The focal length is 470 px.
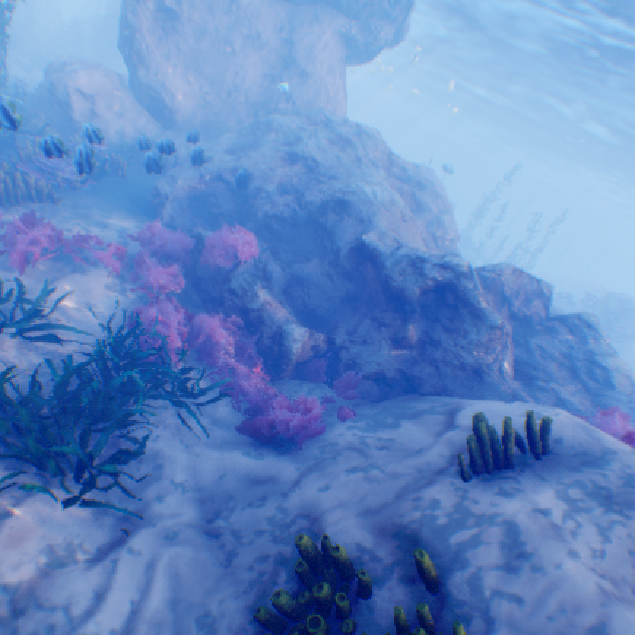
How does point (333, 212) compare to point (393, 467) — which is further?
point (333, 212)

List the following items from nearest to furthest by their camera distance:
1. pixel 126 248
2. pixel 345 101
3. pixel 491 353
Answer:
pixel 491 353 < pixel 126 248 < pixel 345 101

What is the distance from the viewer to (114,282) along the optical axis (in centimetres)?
981

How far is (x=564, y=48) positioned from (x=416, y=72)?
2303 cm

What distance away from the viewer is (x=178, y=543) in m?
5.45

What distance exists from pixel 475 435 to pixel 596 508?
1.43 m

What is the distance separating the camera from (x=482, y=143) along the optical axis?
6461 centimetres

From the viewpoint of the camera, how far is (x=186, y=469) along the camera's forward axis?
6.77 meters

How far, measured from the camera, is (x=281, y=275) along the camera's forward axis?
10.9m

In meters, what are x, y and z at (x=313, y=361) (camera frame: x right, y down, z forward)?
(-0.10, 0.98, 9.99)

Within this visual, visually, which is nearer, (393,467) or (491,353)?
(393,467)

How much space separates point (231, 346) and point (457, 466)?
5.18 meters

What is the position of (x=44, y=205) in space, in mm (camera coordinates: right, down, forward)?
(-6645, -2677, 11558)

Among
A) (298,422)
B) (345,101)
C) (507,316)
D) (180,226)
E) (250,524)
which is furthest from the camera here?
(345,101)

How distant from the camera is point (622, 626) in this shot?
3.61 metres

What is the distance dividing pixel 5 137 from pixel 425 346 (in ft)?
42.0

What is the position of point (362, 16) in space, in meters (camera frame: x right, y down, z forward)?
(1.79, -11.90, 19.75)

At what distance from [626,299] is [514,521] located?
2608 centimetres

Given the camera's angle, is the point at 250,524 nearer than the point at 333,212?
Yes

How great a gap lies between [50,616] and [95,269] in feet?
23.8

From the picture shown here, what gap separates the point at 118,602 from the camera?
4.45 m

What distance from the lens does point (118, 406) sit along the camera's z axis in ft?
22.0

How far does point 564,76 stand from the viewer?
85.4 feet
